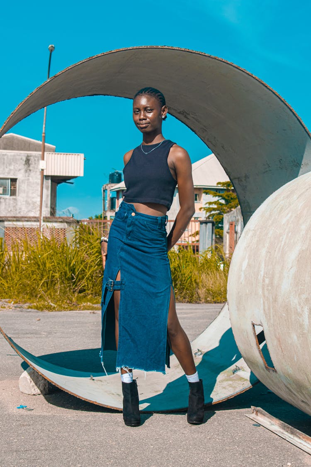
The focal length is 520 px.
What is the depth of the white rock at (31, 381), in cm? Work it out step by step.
Edge pixels: (18, 382), (48, 382)
True span ≈ 21.0 cm
Span in the image = 48 - 18 = 30 px
Distance = focal length * true span / span in the image = 520 * 21.0 / 30 = 364.0 cm
